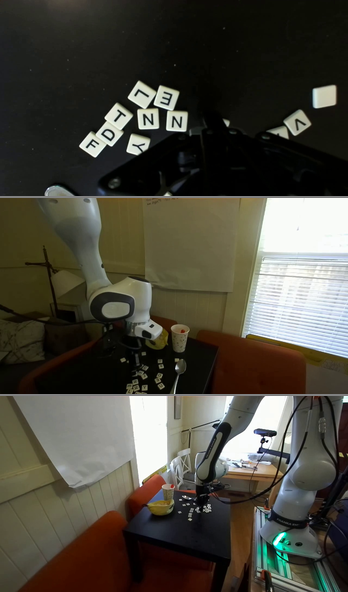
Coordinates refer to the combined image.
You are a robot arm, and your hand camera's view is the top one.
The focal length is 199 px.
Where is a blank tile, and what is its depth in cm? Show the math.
Position in the image: (324, 96)
Edge pixels: (312, 98), (336, 94)
Apparent size = sqrt((336 - 312)^2 + (98 - 94)^2) = 24 px
Actual size: about 2.1 cm
Distance from the camera = focal length * actual size / apparent size = 199 * 2.1 / 24 = 17.4 cm
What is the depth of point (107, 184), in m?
0.083
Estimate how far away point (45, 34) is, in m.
0.159
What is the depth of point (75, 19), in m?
0.157
